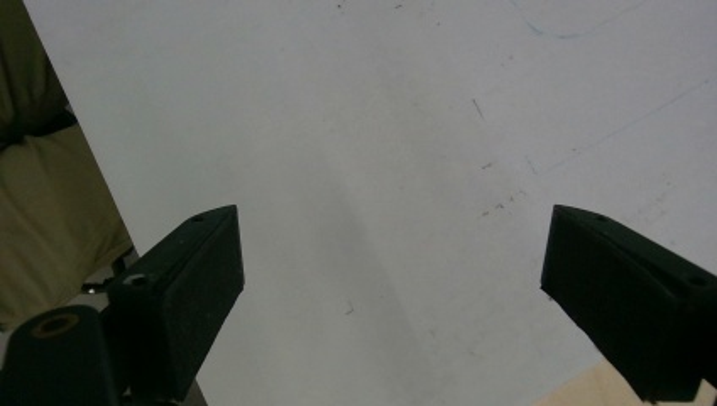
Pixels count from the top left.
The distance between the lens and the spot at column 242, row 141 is 24 centimeters.
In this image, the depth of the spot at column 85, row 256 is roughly 36 centimeters.
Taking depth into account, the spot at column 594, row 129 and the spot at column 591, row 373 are 16 centimeters apart.
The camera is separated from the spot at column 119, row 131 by 24 centimeters.
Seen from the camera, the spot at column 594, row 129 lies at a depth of 25 centimeters.
